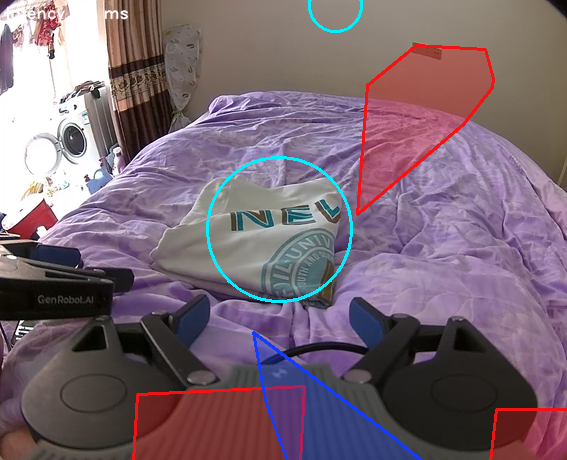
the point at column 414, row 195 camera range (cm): 56.2
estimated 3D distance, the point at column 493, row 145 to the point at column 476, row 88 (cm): 128.2
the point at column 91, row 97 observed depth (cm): 150.2
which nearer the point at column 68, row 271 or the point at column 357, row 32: point at column 68, row 271
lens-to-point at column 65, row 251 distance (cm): 17.4
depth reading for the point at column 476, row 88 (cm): 146.6
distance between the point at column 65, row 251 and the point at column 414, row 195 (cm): 64.5
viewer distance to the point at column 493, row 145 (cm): 80.4
